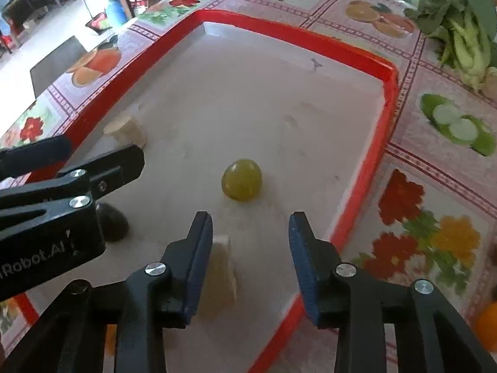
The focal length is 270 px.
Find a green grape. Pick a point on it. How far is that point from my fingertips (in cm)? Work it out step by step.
Where the fingertips would meet: pixel (249, 223), depth ~ 12.9 cm
Green grape: pixel (242, 178), depth ~ 15.2 cm
Ahead = object depth - fingertip depth = 15.2 - 12.9 = 2.3 cm
Right of the fingertips ~ -0.4 cm
Down from the fingertips ~ -2.0 cm
Straight-line distance = sqrt(ahead**2 + right**2 + down**2) = sqrt(2.3**2 + (-0.4)**2 + (-2.0)**2) = 3.1 cm
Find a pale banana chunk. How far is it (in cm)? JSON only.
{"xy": [125, 130], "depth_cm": 17.5}
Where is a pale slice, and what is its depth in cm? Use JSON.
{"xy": [221, 277], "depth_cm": 11.3}
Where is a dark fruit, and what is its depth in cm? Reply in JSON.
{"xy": [112, 223], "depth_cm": 14.3}
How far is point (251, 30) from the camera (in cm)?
23.1
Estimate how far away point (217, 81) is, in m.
0.219
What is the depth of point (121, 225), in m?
0.147
